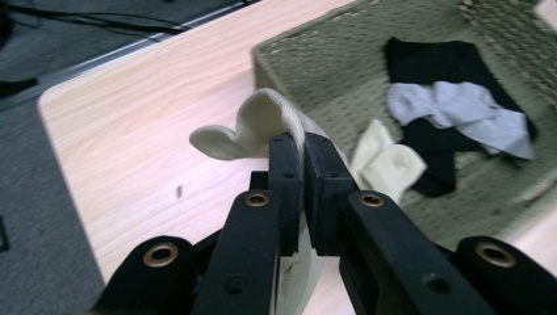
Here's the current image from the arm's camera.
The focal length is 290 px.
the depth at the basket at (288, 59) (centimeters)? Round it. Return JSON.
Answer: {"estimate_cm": 32}
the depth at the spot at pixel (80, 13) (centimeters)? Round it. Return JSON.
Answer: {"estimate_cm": 125}
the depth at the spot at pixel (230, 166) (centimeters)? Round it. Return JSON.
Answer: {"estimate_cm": 36}
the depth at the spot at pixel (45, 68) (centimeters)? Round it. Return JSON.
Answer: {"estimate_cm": 115}
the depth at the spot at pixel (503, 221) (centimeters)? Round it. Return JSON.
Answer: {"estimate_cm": 25}
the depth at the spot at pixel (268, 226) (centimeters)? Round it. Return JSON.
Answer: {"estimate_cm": 7}
